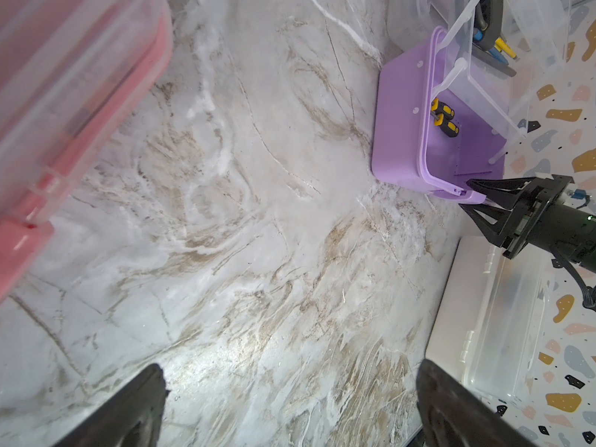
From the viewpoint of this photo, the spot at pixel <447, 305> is 47.7 centimetres away.
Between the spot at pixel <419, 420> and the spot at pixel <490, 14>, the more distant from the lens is the spot at pixel <419, 420>.
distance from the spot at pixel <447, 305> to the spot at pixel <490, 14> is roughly 41.2 centimetres
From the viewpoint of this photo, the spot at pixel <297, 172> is 26.1 centimetres away.
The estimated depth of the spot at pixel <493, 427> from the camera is 6.2 centimetres.
